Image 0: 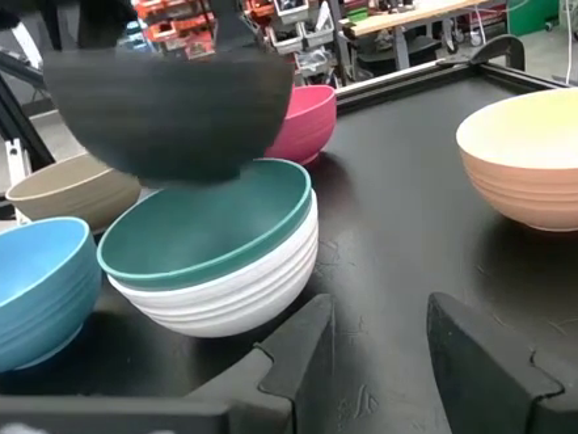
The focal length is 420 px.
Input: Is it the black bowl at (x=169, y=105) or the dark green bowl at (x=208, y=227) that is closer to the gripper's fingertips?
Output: black bowl
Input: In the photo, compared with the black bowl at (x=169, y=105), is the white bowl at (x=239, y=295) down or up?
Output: down
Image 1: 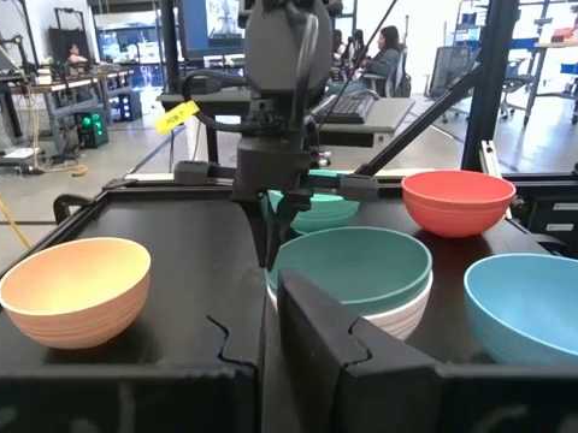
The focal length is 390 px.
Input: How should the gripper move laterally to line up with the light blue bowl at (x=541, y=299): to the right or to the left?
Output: right
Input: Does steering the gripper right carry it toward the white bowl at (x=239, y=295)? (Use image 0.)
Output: Nope
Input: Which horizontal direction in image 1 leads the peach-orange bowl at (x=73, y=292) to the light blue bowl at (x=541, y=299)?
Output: right
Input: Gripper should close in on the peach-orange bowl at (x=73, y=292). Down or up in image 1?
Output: down
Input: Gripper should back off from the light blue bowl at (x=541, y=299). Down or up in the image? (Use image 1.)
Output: up
